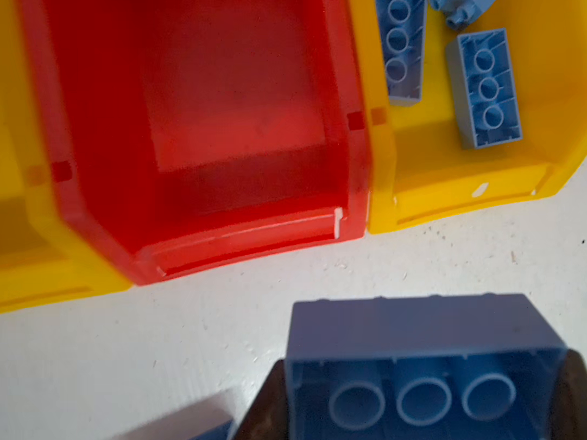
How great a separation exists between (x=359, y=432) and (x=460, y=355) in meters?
0.03

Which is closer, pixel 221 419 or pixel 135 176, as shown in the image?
pixel 135 176

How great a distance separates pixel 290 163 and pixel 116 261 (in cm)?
9.9

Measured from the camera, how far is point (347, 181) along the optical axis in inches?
6.32

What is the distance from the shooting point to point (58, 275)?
195 mm

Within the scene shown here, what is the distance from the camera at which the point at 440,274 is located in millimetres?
237

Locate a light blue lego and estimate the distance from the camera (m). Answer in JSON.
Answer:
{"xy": [415, 336], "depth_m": 0.083}

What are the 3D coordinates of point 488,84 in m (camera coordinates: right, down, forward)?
(0.119, -0.077, 0.198)

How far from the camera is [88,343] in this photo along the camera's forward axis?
24.5cm

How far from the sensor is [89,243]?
0.555 ft

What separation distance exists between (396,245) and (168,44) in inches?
7.02

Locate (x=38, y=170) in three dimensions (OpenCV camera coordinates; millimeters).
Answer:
(-91, -18, 152)

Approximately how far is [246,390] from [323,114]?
16.7 centimetres

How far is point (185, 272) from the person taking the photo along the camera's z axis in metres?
0.20

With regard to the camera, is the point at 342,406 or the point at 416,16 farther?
the point at 416,16

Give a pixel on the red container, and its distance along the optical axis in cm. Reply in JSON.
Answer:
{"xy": [49, 25], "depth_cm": 14.5}

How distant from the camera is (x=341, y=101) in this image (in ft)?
0.48

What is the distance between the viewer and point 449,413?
0.09m

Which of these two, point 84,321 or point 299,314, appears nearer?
point 299,314
